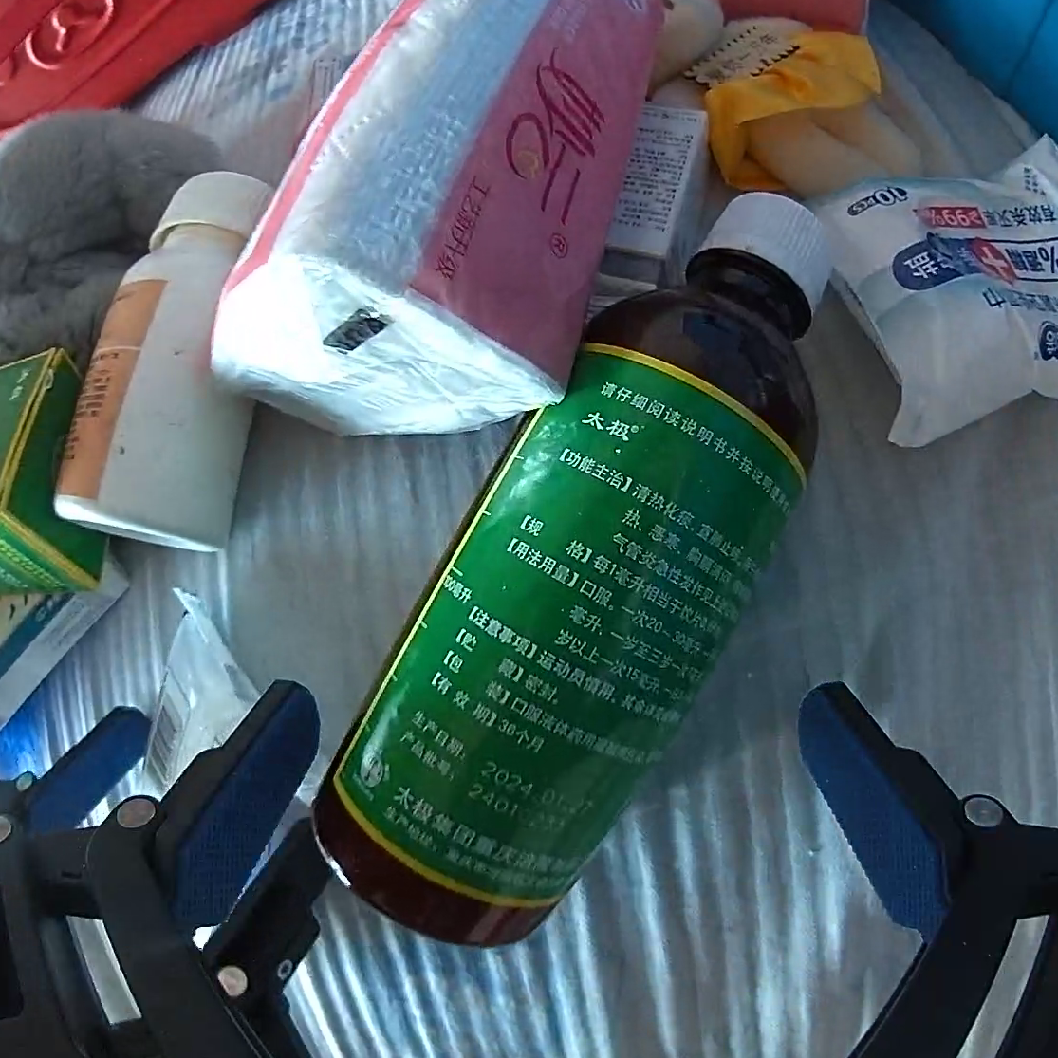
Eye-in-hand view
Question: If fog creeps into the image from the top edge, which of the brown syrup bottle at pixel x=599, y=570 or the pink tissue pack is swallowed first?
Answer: the pink tissue pack

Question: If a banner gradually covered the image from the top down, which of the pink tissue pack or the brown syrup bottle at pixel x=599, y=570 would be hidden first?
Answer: the pink tissue pack

